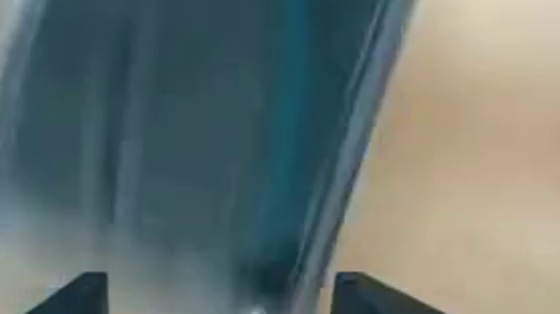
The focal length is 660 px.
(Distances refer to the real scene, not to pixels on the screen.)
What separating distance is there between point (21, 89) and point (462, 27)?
0.583 feet

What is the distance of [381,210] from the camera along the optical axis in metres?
0.252

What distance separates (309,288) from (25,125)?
0.137m

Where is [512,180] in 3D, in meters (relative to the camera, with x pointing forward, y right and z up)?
(0.248, 0.081, -0.009)

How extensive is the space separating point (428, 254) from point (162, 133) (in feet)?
0.364

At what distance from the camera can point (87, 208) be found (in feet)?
0.866

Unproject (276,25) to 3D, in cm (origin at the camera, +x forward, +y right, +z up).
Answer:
(26.2, -0.2, 5.1)

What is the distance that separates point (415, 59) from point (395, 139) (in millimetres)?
31

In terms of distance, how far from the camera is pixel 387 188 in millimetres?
252

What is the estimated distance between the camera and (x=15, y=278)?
26.7cm

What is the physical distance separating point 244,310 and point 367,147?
77 millimetres

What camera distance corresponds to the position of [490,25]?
25.5 cm

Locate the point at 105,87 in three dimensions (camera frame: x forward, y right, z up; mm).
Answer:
(268, -72, 29)

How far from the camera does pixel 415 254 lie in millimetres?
249

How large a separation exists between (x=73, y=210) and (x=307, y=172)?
3.83 inches

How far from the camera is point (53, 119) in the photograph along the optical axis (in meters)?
0.269

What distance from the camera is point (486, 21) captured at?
0.255m

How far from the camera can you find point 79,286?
0.310 ft
